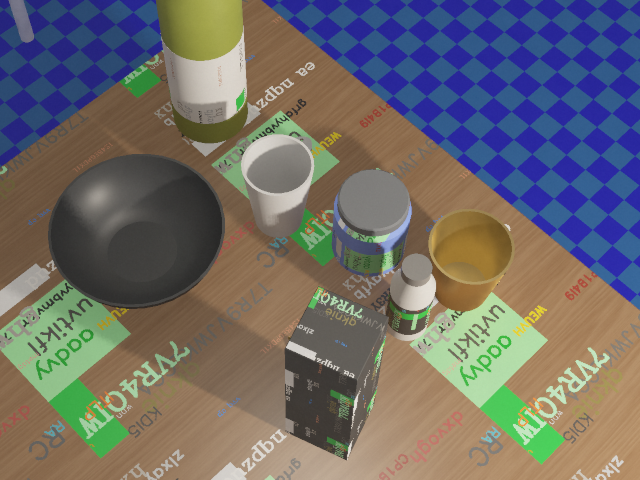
nearer the camera? the jar at (371, 222) or pixel (511, 124)
the jar at (371, 222)
nearer the camera? pixel (230, 3) or pixel (137, 52)
pixel (230, 3)
is pixel (18, 173) more distant from the lens than pixel (414, 296)
yes
What is the distance between the jar at (371, 222) and pixel (414, 296), measured point to point?
about 0.1 meters
Give me the depth of the cup at (278, 174).
about 1.3 meters
I need to know: is the bowl at (136, 231) over 1 meter from the camera?
yes
What's the range from the camera to pixel (521, 434)?
about 1.2 meters
Depth reading at pixel (252, 6)?
about 1.5 meters
